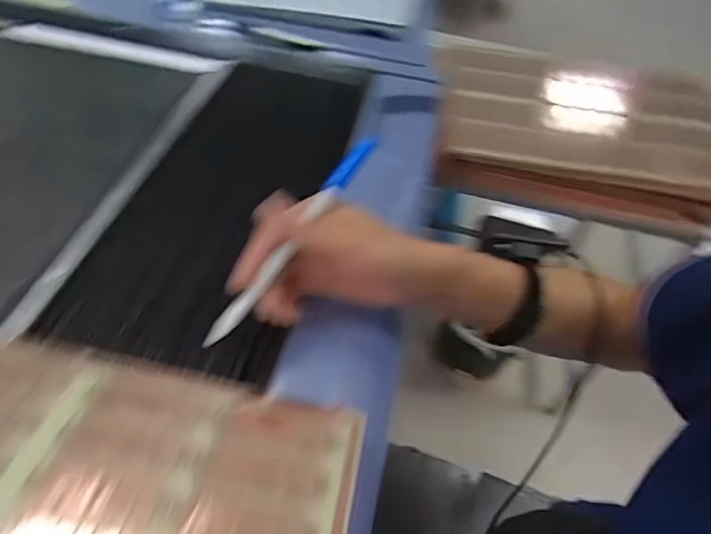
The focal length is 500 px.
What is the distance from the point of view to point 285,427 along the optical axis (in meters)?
0.319

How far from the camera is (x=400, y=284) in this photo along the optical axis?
0.357 metres

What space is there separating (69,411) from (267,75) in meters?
0.417

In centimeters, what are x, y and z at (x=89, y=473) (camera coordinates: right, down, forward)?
(-15.2, 11.8, 28.7)

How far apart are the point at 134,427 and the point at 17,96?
1.696ft

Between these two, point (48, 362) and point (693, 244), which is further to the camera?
point (693, 244)

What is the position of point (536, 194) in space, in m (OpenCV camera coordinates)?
(0.296, -0.120, 0.825)

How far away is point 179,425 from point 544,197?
0.703 metres

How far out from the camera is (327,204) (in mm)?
333

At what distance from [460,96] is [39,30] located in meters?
0.647

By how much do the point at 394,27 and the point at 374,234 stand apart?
442mm

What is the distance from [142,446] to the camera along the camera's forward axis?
30.2 cm

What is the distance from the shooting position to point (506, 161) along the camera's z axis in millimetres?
800

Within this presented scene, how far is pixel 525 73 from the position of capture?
101.4cm

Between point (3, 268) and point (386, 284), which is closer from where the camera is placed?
point (386, 284)

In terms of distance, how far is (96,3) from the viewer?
0.713 metres

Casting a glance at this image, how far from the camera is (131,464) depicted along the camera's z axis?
0.294 meters

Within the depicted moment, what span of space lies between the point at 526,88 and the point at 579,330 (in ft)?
2.418

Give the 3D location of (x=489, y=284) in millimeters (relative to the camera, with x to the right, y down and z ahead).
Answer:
(102, 14, 381)

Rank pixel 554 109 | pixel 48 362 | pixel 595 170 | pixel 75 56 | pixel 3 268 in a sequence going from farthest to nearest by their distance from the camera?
pixel 554 109
pixel 595 170
pixel 75 56
pixel 3 268
pixel 48 362

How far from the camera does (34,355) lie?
33.8 centimetres

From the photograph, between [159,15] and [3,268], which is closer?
[3,268]

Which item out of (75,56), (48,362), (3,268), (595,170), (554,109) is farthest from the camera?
(554,109)
